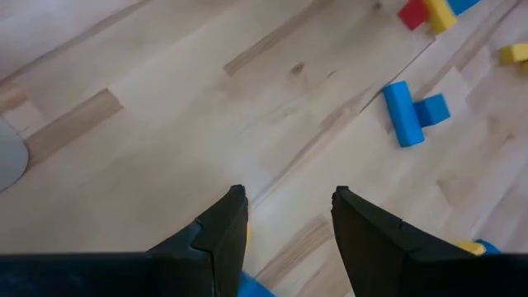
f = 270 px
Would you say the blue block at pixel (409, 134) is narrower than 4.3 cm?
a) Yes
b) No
a
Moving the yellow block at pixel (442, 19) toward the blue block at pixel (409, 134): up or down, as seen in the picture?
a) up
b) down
b
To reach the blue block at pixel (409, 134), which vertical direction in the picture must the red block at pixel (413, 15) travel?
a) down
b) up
a
